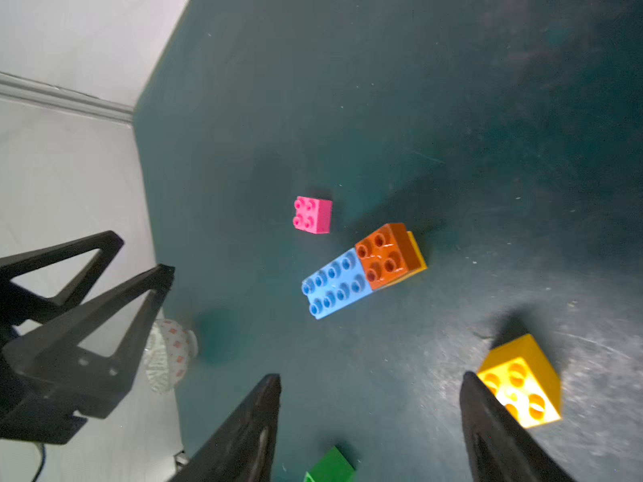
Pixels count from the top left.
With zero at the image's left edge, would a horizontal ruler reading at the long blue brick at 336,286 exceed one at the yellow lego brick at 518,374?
no
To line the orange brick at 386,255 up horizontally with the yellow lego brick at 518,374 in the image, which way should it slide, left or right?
right
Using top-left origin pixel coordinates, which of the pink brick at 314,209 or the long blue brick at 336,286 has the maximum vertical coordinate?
the long blue brick
